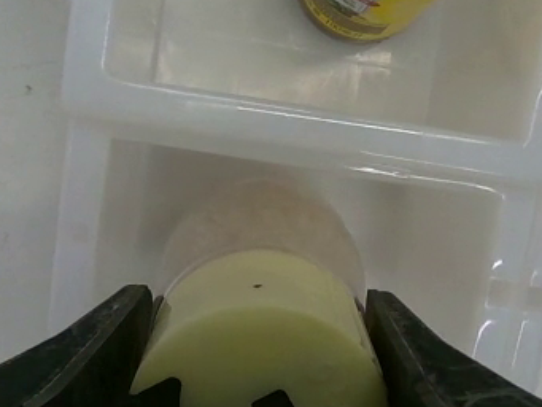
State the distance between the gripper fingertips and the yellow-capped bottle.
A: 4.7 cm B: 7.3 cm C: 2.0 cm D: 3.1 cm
A: 4.7 cm

